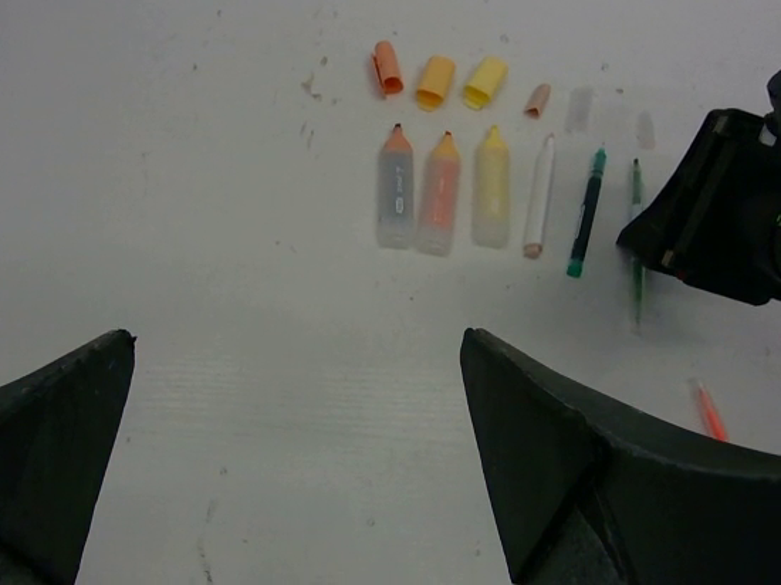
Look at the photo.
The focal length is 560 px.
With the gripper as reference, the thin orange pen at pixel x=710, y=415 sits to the right.
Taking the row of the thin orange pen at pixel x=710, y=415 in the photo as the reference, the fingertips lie above it.
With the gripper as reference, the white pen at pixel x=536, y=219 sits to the right.
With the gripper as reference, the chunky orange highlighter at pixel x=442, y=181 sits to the right.
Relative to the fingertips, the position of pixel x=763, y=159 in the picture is higher.
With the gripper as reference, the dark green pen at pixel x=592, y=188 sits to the right.
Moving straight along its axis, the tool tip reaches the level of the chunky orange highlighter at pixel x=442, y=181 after 22.9cm.
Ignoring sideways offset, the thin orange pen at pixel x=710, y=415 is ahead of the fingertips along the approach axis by 7.8cm.
